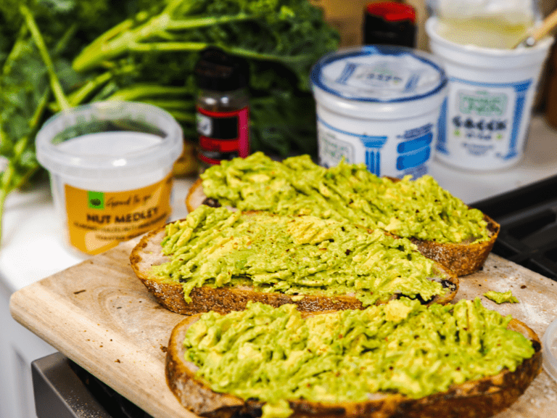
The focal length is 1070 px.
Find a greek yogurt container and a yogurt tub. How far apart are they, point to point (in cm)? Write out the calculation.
Greek yogurt container: pixel (378, 108), depth: about 77.8 cm
Yogurt tub: pixel (485, 101), depth: about 85.0 cm
Offset in the image plane: about 9.0 cm
Depth offset = 85.0 - 77.8 = 7.2 cm
Distance = sqrt(offset in the image plane^2 + depth offset^2) = sqrt(9.0^2 + 7.2^2) = 11.5 cm
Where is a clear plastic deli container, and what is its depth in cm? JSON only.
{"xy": [110, 170], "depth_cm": 74.4}
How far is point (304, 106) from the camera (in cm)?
89.4
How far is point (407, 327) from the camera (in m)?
0.623
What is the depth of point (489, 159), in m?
0.883
